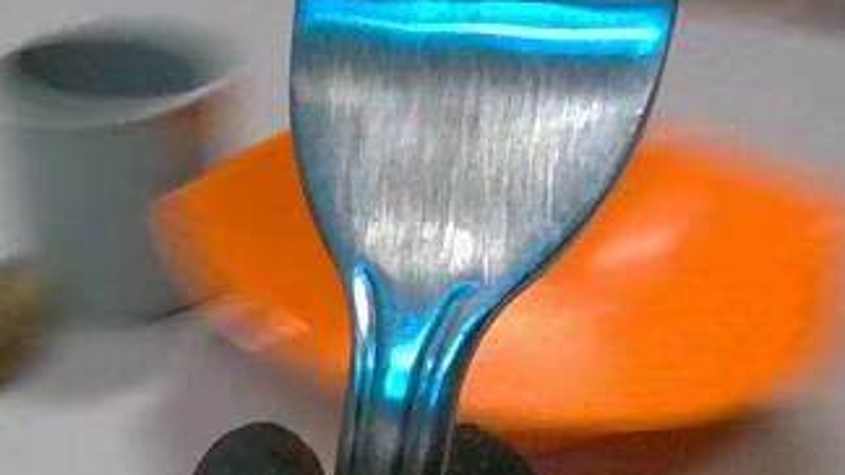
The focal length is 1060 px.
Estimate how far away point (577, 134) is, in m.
0.10
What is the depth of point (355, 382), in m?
0.09
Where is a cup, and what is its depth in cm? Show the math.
Pixel: (100, 155)
Endpoints: (11, 172), (199, 172)
Span in pixels = 199 − 11 = 188 px
Physical span ≈ 6.1 cm
Distance = focal length × physical span / span in pixels = 1060 × 6.1 / 188 = 34.4 cm
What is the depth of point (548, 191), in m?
0.10
